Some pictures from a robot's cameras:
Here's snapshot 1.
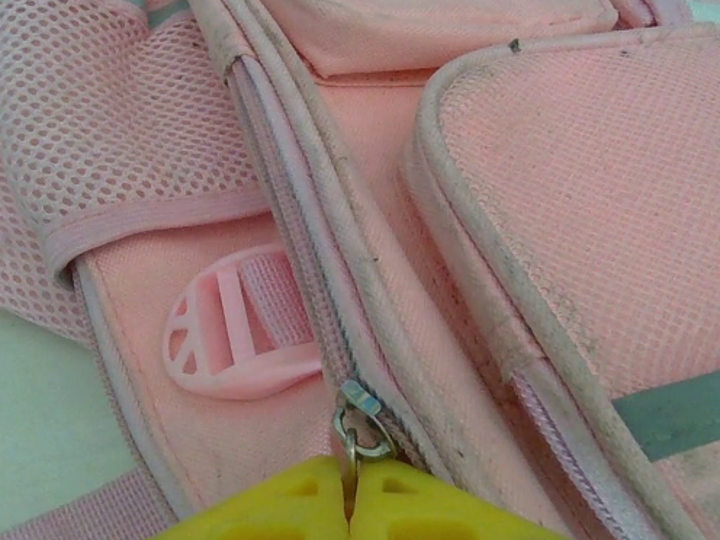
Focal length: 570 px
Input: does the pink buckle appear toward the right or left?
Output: left
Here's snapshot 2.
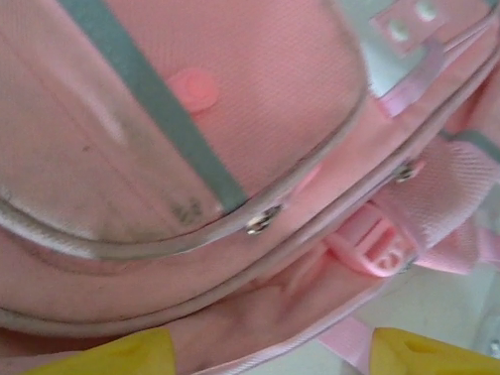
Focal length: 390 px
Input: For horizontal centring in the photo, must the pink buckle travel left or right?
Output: left
